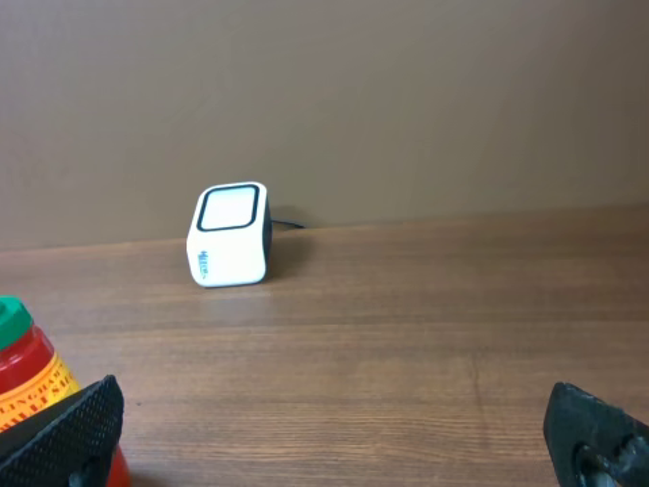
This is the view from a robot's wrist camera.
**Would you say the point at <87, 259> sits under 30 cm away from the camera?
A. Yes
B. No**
B.

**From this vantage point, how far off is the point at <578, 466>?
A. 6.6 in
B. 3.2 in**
B.

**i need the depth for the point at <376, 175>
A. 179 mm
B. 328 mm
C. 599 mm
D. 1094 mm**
C.

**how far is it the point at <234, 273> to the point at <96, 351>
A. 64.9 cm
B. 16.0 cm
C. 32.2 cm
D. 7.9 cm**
B.

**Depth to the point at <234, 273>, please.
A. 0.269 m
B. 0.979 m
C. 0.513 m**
C.

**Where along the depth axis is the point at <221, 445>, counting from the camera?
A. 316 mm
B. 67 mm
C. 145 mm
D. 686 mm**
A.

